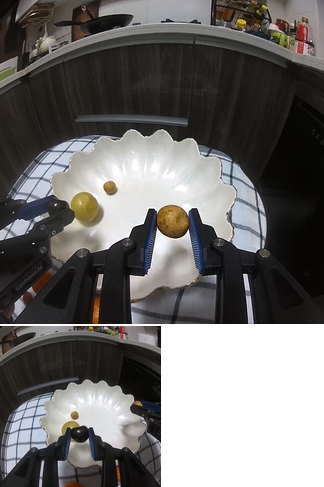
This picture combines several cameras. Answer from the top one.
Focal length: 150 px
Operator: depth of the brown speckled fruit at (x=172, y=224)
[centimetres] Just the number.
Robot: 10.5
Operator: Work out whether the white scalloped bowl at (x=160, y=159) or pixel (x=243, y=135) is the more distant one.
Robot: pixel (x=243, y=135)
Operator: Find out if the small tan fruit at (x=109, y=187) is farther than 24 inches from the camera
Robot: nope
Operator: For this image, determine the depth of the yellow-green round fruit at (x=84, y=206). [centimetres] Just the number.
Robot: 19.8
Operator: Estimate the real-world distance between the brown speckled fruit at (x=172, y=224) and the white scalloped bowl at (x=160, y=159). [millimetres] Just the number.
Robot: 198
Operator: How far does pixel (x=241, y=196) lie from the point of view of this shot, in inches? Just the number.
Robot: 9.9
